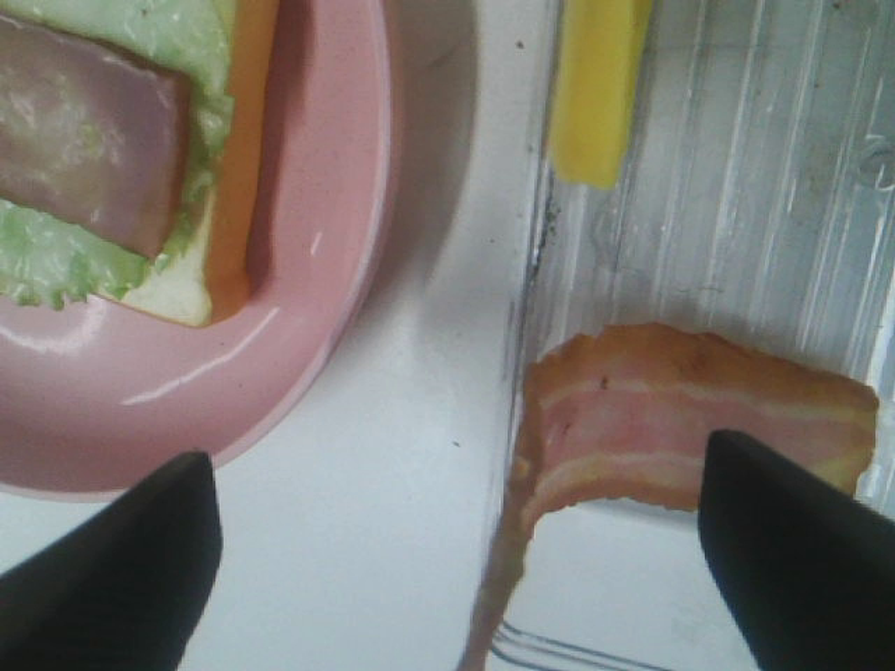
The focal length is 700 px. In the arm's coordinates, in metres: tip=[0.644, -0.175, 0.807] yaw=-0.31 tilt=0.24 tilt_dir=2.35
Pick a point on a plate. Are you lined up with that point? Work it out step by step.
Plate: at (109, 390)
Going straight down, the gripper lands at: (496, 371)
Error right in the picture ≈ -0.111 m
Error up in the picture ≈ -0.015 m
Picture right, in the arm's axes = (cos(yaw), sin(yaw)) = (cos(-0.31), sin(-0.31)) = (0.952, -0.305)
Picture up, in the arm's axes = (-sin(yaw), cos(yaw)) = (0.305, 0.952)
Move = error right · picture right + error up · picture up = -0.111 · (0.952, -0.305) + (-0.015) · (0.305, 0.952) = (-0.110, 0.020) m
Target = tip + move = (0.644, -0.175) + (-0.110, 0.020) = (0.534, -0.155) m
Distance to move = √((-0.110)² + 0.020²) = 0.112 m
Lined up (within 0.02 m)? 0.112 ≥ 0.02, so no
